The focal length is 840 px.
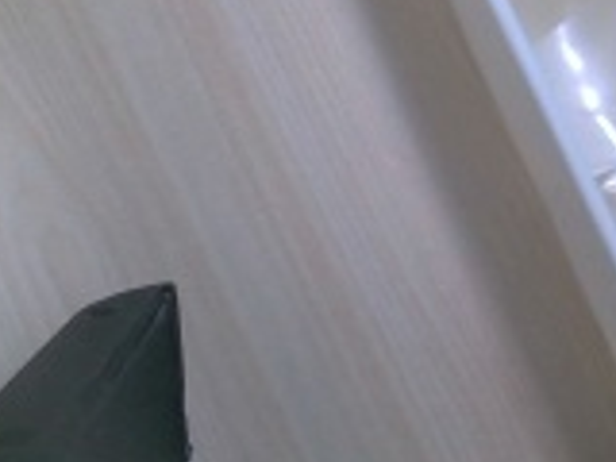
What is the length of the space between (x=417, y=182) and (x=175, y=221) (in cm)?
6.3

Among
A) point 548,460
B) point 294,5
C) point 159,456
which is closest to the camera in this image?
point 159,456

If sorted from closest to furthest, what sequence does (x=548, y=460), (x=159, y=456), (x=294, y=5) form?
(x=159, y=456) → (x=548, y=460) → (x=294, y=5)

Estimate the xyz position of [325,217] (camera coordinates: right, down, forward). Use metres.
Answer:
(0.005, -0.003, 0.214)

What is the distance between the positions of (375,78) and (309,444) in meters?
0.094

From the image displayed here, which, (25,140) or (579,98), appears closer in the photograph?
(579,98)

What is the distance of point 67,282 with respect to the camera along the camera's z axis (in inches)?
8.87

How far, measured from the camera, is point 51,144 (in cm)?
23.0

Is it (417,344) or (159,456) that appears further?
(417,344)

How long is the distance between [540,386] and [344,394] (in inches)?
1.92

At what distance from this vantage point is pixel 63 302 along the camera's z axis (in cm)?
22.5

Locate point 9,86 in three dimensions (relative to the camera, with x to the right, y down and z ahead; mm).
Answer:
(-79, -38, 234)

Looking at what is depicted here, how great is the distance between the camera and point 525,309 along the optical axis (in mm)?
203

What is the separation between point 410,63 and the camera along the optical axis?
0.214 meters

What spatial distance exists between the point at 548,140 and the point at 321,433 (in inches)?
4.03

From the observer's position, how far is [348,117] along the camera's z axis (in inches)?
8.50

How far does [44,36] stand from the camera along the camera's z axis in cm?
23.4

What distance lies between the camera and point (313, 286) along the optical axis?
0.213m

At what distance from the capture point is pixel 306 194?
21.6 centimetres

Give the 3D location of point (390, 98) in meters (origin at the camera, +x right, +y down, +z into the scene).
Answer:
(0.022, -0.033, 0.214)

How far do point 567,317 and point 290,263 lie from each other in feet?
0.232

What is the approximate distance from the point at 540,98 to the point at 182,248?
11.5cm
